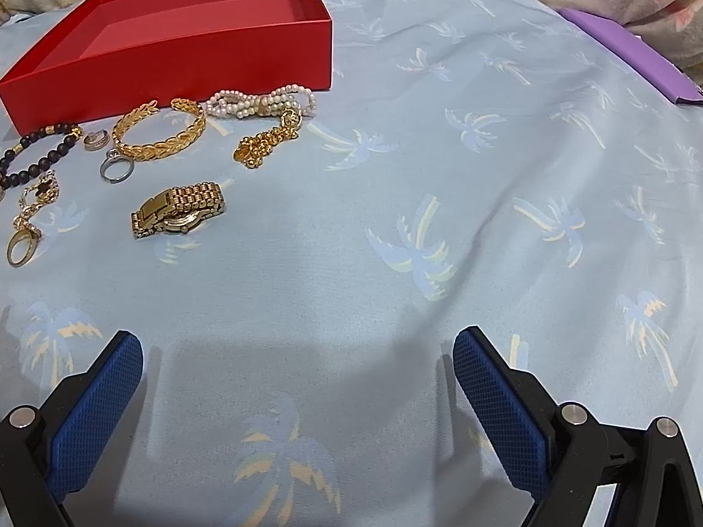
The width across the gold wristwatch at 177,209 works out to 2.0 centimeters.
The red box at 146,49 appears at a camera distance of 20.5 centimeters.
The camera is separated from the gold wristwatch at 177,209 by 16.3 centimeters.
